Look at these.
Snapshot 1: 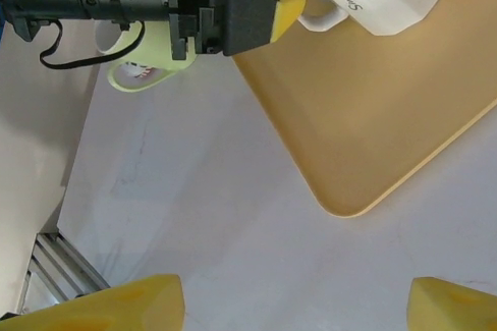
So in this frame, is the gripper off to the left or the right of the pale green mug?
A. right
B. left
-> A.
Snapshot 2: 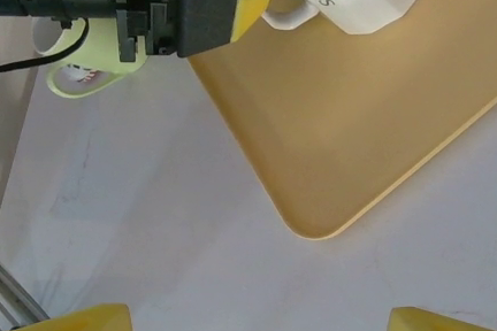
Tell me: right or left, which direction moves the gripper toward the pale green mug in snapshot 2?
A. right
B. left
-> B.
